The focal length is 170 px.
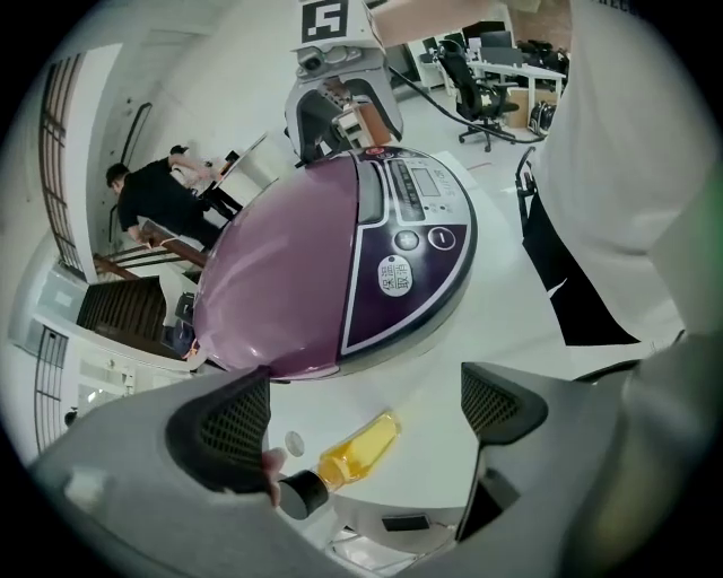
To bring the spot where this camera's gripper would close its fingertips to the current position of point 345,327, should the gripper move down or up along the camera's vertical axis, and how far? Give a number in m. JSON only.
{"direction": "up", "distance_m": 0.032}

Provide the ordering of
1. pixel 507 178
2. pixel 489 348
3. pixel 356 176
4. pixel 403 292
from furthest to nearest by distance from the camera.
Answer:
1. pixel 507 178
2. pixel 489 348
3. pixel 356 176
4. pixel 403 292

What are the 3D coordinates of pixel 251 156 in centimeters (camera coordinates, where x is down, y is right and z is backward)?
(-180.3, -158.1, -179.4)

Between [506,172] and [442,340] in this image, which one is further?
[506,172]

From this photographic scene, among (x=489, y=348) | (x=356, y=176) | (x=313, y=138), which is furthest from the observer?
(x=489, y=348)

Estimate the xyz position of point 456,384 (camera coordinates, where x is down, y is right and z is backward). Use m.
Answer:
(0.149, 0.138, -0.212)

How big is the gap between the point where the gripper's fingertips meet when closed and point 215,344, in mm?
142

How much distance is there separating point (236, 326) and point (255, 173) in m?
3.160

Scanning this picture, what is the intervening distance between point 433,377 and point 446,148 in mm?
2291

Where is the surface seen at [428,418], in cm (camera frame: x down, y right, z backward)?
(20.3, 9.8, -20.8)

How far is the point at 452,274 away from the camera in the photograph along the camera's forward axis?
0.081 metres

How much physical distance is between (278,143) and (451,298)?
289.7 cm

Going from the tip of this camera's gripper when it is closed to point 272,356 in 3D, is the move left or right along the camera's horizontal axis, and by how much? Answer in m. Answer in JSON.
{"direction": "left", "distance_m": 0.060}

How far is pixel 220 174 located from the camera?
1.698 m

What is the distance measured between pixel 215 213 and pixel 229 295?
3.749 m

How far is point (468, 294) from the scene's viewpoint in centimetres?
25.5

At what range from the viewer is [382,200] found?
10.5 centimetres

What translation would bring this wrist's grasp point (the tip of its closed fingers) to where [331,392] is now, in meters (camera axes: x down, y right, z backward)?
(0.149, -0.068, -0.173)

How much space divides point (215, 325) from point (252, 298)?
5.9 cm

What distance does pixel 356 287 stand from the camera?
0.284 ft

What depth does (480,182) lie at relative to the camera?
120.4 cm

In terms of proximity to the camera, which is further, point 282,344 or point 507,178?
point 507,178

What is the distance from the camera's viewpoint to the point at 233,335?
0.318 feet

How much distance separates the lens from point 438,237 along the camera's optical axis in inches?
3.50

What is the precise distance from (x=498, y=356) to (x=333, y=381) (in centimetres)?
28.1

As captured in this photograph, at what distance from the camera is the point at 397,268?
8.6 cm

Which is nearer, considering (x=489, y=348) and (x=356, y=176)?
(x=356, y=176)
